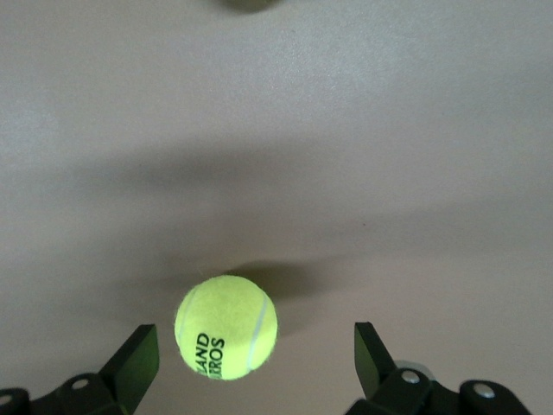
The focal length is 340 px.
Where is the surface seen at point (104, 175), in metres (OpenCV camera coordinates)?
(-0.120, -0.023, 0.231)

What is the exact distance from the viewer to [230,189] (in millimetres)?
235

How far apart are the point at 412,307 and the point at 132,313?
8.68 inches

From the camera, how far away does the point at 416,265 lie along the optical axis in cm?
25.3

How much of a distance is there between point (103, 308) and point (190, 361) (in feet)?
0.31

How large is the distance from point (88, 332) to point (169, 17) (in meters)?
0.24

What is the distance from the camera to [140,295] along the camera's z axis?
0.842 feet

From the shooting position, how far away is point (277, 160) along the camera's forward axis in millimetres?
230

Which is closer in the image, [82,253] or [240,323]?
[240,323]

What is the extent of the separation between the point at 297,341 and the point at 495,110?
8.76 inches

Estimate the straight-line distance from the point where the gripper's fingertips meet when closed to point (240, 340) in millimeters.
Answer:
47

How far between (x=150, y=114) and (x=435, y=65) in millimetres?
189

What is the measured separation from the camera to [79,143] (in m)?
0.23

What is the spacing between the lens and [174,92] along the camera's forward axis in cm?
21.7

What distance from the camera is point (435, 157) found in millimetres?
231

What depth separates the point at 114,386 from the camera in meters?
0.11

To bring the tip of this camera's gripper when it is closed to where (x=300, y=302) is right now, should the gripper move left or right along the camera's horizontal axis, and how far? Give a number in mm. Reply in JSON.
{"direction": "right", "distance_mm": 28}

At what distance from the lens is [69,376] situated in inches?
10.88

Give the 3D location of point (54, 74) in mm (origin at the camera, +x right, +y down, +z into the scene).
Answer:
(-144, -86, 213)

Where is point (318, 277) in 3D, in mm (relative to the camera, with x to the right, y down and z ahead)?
(30, 53, 255)

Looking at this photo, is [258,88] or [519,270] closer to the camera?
[258,88]

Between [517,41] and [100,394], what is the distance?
28.4 cm

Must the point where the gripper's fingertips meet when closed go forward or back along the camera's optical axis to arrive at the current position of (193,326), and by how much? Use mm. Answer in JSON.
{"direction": "forward", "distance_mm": 43}

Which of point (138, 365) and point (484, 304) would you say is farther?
point (484, 304)

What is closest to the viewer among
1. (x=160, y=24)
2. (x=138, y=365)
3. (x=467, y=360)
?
(x=138, y=365)

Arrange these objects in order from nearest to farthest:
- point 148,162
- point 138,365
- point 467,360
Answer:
point 138,365, point 148,162, point 467,360

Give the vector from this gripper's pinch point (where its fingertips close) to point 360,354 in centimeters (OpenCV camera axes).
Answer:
(4.5, 0.1, -2.6)
